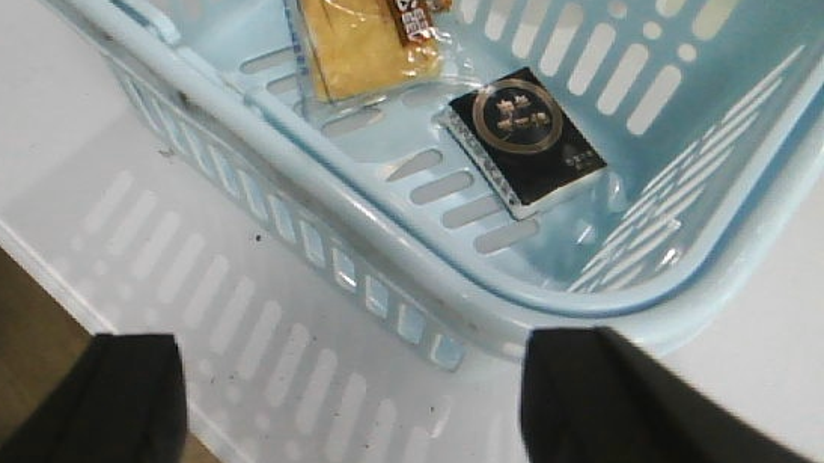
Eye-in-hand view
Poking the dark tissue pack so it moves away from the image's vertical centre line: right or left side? left
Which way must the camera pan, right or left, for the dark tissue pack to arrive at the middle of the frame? right
